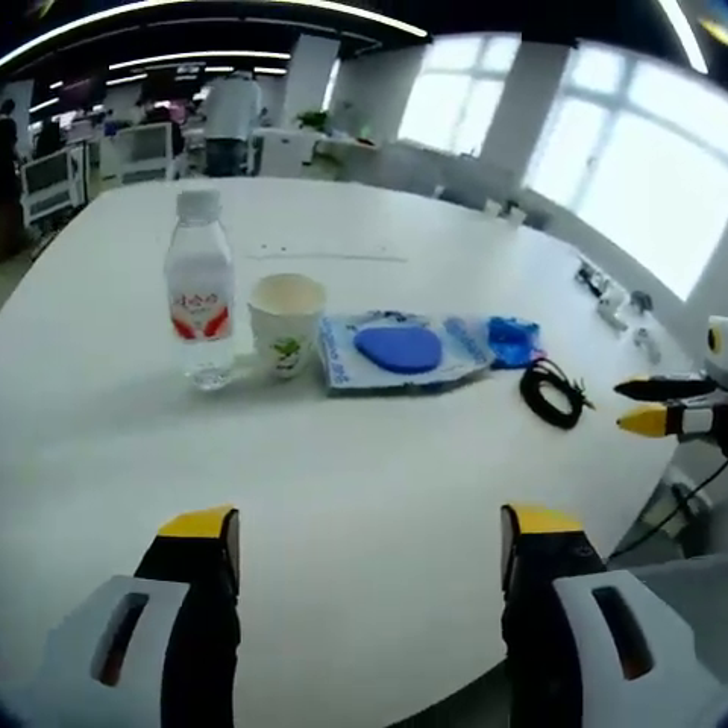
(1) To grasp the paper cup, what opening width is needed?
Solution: about 5.8 centimetres
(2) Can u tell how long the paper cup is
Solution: about 9.3 centimetres
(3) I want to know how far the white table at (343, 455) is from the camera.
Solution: about 26.2 centimetres
